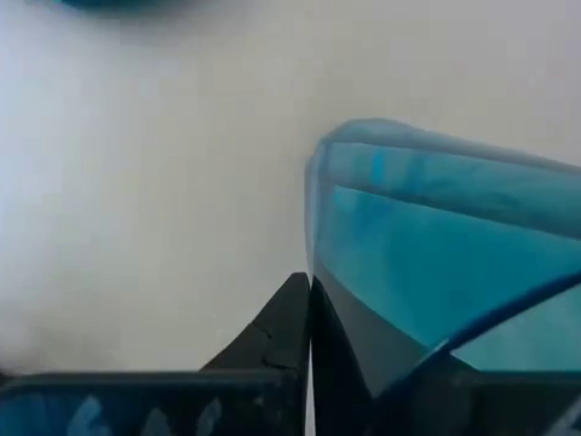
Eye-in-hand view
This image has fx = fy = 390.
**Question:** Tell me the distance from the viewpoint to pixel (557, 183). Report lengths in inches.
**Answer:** About 11.2 in from the camera.

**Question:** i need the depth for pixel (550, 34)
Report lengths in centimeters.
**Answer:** Looks like 26.3 cm.

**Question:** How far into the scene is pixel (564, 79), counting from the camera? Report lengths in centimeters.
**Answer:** Approximately 27.1 cm.

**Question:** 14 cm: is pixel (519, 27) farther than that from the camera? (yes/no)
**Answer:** yes

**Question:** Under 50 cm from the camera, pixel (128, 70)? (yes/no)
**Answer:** yes

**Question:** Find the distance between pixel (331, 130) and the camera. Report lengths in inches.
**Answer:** The depth is 10.3 in.

